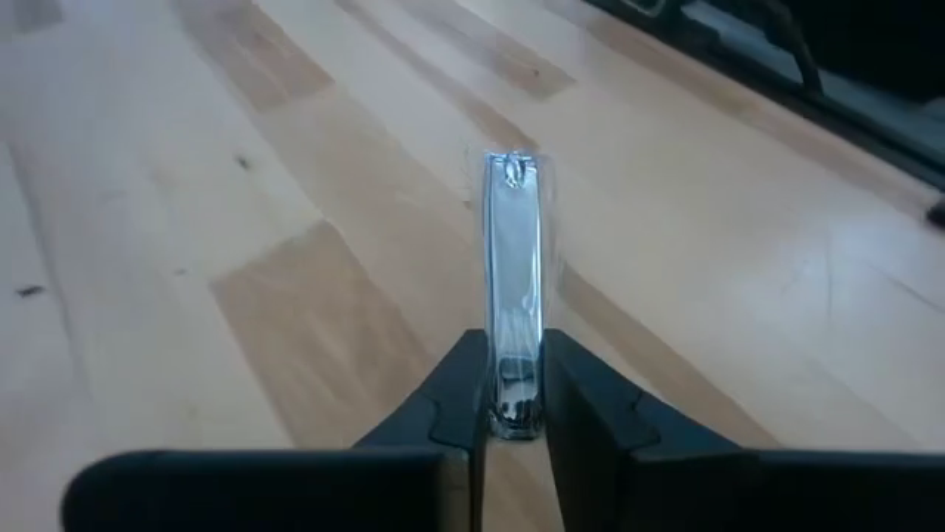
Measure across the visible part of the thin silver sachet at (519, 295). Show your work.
Physical size: about 1.3 cm
Endpoints: (486, 295), (542, 295)
Size in pixels = 542 - 486 = 56 px
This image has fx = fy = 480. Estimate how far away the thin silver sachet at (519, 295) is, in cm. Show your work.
Distance = focal length * physical size / size in pixels = 480 * 1.3 / 56 = 11.1 cm
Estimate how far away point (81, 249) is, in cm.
17.3
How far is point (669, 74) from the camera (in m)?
0.221
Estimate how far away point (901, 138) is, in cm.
19.3
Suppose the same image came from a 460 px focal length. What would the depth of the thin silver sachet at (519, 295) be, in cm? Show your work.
Distance = focal length * physical size / size in pixels = 460 * 1.3 / 56 = 10.7 cm
